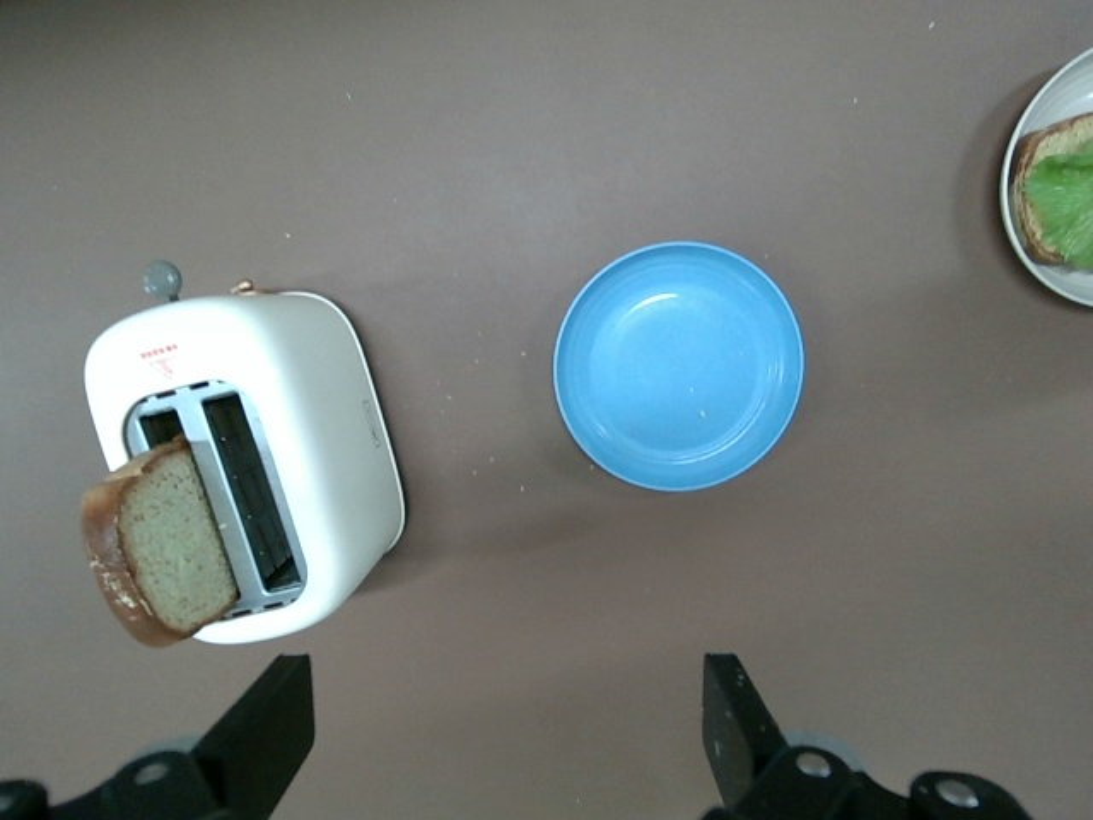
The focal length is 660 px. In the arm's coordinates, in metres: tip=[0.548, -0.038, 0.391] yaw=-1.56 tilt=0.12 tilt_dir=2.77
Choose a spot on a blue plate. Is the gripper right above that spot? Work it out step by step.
Blue plate: at (680, 351)
Spot straight below the gripper: (559, 404)
Offset right in the picture ≈ 0.099 m
Offset up in the picture ≈ 0.038 m
Picture right, in the arm's axes = (cos(yaw), sin(yaw)) = (cos(-1.56), sin(-1.56)) = (0.011, -1.000)
Picture up, in the arm's axes = (-sin(yaw), cos(yaw)) = (1.000, 0.011)
Move = offset right * picture right + offset up * picture up = 0.099 * (0.011, -1.000) + 0.038 * (1.000, 0.011) = (0.039, -0.099) m
Target = tip + move = (0.548, -0.038) + (0.039, -0.099) = (0.587, -0.137) m
Distance to move = sqrt(0.039^2 + (-0.099)^2) = 0.106 m
Lined up (within 0.02 m)? 0.106 >= 0.02, so no
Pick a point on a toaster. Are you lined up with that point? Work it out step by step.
Toaster: at (257, 374)
Spot straight below the gripper: (559, 404)
Offset right in the picture ≈ -0.177 m
Offset up in the picture ≈ 0.045 m
Picture right, in the arm's axes = (cos(yaw), sin(yaw)) = (cos(-1.56), sin(-1.56)) = (0.011, -1.000)
Picture up, in the arm's axes = (-sin(yaw), cos(yaw)) = (1.000, 0.011)
Move = offset right * picture right + offset up * picture up = -0.177 * (0.011, -1.000) + 0.045 * (1.000, 0.011) = (0.043, 0.177) m
Target = tip + move = (0.548, -0.038) + (0.043, 0.177) = (0.591, 0.139) m
Distance to move = sqrt(0.043^2 + 0.177^2) = 0.182 m
Lined up (within 0.02 m)? 0.182 >= 0.02, so no
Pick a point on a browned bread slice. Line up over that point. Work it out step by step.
Browned bread slice: at (154, 545)
Spot straight below the gripper: (559, 404)
Offset right in the picture ≈ -0.219 m
Offset up in the picture ≈ -0.043 m
Picture right, in the arm's axes = (cos(yaw), sin(yaw)) = (cos(-1.56), sin(-1.56)) = (0.011, -1.000)
Picture up, in the arm's axes = (-sin(yaw), cos(yaw)) = (1.000, 0.011)
Move = offset right * picture right + offset up * picture up = -0.219 * (0.011, -1.000) + (-0.043) * (1.000, 0.011) = (-0.045, 0.219) m
Target = tip + move = (0.548, -0.038) + (-0.045, 0.219) = (0.503, 0.181) m
Distance to move = sqrt((-0.045)^2 + 0.219^2) = 0.224 m
Lined up before moving (within 0.02 m)? 0.224 >= 0.02, so no
